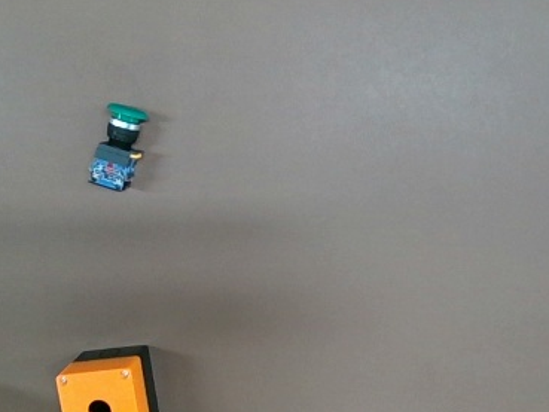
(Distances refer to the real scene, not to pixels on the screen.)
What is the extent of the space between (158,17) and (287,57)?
0.129 meters

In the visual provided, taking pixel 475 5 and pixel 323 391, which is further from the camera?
pixel 323 391

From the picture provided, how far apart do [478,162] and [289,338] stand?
0.258 meters

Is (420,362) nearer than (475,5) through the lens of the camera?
No

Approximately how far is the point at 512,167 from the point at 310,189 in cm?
19.9

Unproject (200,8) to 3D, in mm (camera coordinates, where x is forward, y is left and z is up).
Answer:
(554, 70, 188)

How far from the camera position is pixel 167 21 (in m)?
0.557

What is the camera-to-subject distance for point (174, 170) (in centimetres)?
57.5

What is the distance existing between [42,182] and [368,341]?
36.5 centimetres

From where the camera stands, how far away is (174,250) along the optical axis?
0.585m

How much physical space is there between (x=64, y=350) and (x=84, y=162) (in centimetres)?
19.6

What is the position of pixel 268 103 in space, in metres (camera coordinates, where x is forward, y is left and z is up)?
(0.560, 0.005, 0.099)

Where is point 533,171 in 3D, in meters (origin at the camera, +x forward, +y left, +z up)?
(0.552, -0.254, 0.034)

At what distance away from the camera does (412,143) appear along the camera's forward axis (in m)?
0.556

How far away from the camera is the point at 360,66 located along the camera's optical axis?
55.0 cm

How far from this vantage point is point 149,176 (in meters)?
0.577

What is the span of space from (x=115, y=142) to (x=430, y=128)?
302 millimetres

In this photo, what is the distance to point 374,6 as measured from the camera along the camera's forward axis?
54.3cm

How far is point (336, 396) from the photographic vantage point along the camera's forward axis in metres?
0.593

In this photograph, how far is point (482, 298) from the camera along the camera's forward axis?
1.872ft
